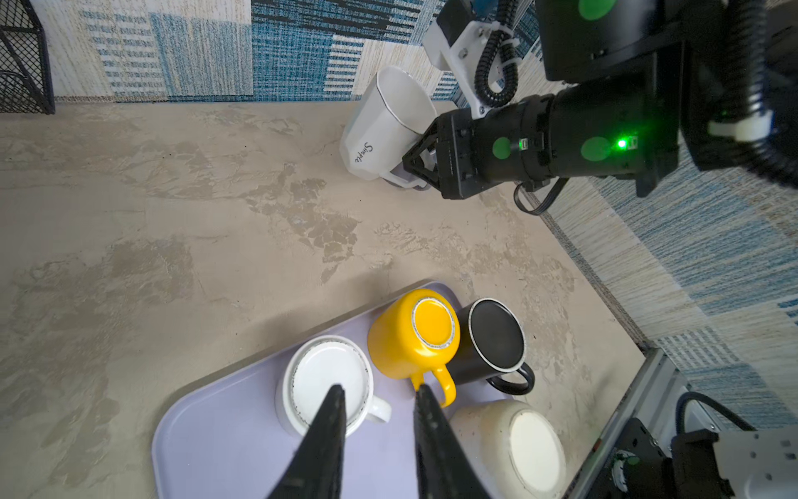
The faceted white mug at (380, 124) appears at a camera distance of 0.29 m.
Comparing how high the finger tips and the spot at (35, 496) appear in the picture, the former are higher.
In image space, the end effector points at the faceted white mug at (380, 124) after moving up.
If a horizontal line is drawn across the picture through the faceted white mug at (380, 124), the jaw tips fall below it.
